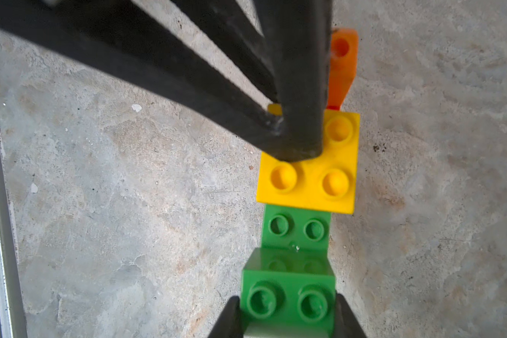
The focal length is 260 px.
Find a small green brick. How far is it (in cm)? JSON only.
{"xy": [288, 281], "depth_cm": 8.6}
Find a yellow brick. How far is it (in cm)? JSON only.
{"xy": [310, 184], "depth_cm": 9.6}
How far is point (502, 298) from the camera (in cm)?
20.4
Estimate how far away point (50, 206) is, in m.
0.23
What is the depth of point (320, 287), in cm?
8.5
